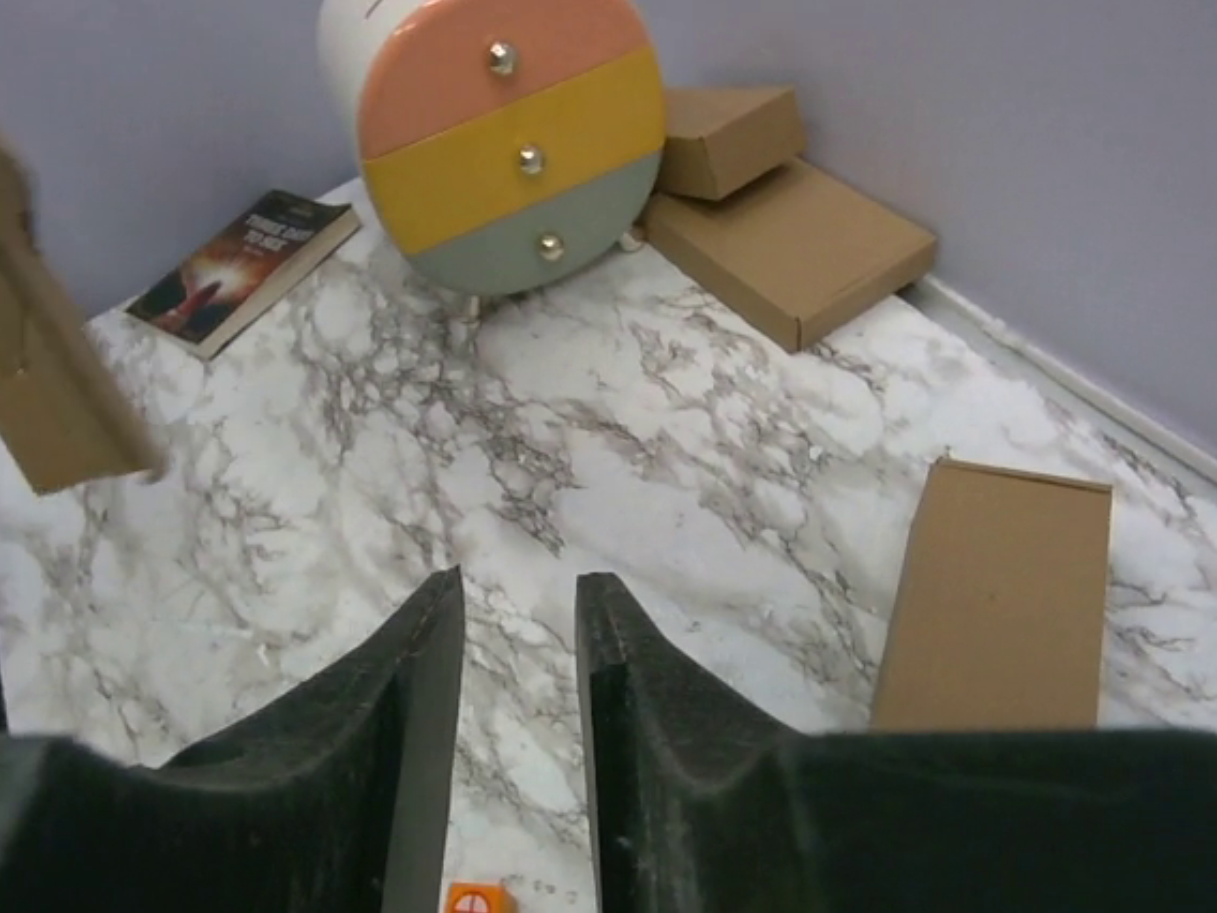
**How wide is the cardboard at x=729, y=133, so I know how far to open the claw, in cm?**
Approximately 11.4 cm

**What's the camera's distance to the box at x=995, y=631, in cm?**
Approximately 41.9 cm

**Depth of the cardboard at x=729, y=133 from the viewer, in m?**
Approximately 0.637 m

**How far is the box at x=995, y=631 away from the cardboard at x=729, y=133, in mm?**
Approximately 412 mm

